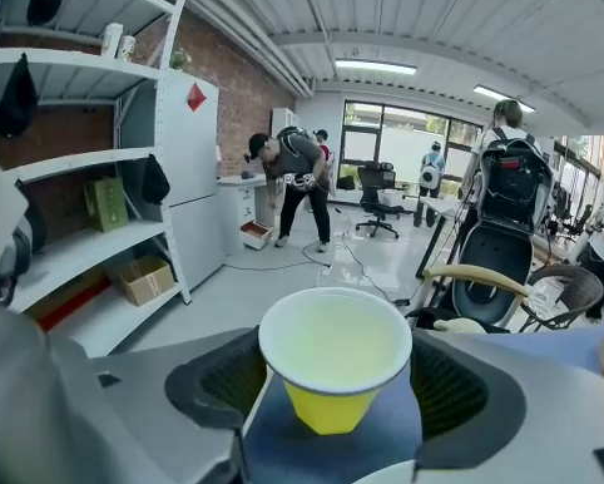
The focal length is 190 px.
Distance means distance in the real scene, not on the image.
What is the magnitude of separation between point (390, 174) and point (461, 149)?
2.027 m

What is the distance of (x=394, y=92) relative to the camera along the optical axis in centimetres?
315.2

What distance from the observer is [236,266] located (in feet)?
6.001

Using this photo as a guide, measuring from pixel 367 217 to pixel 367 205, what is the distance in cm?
86.5

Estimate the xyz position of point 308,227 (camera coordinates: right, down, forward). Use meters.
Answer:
(0.101, -0.217, 2.863)

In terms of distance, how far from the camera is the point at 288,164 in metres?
1.701

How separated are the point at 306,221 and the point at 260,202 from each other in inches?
34.55

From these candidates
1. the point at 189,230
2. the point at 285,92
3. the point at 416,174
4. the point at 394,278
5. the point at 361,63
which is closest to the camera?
the point at 189,230

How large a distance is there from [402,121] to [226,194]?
422.8cm

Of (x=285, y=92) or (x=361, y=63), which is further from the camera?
(x=285, y=92)

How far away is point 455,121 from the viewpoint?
10.124ft

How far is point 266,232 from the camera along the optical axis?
86.77 inches

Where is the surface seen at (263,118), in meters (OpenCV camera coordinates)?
(-0.715, -2.085, 2.920)

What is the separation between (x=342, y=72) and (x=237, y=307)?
14.276ft

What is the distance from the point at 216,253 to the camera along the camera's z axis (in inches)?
65.59

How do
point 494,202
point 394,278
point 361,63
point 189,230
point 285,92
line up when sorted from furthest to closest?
1. point 285,92
2. point 361,63
3. point 394,278
4. point 189,230
5. point 494,202

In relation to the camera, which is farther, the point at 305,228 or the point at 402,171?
the point at 402,171

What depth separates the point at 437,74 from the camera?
2.121 metres

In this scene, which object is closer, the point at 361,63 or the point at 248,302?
the point at 248,302

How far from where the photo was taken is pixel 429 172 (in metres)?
2.715

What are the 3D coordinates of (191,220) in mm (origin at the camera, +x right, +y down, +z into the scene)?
(-814, -154, 1327)

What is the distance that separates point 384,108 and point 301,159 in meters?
3.548

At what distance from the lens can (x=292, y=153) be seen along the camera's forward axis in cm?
165.2
